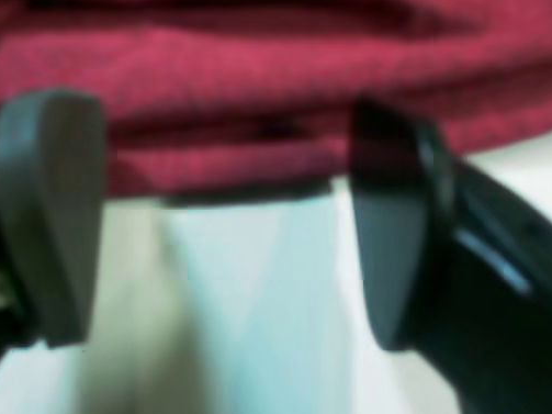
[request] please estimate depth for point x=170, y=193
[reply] Around 11.7 cm.
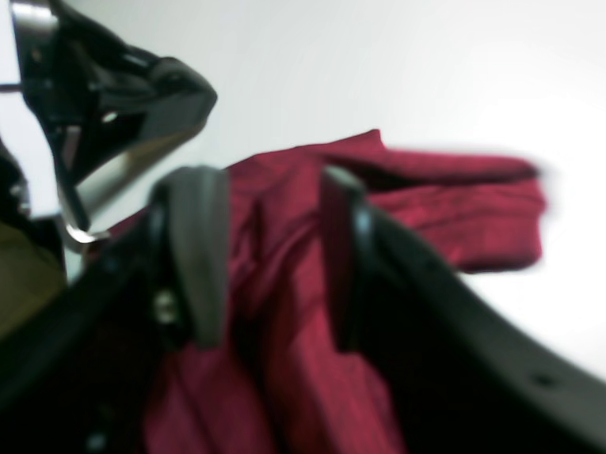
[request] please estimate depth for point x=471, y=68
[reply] Around 24.3 cm.
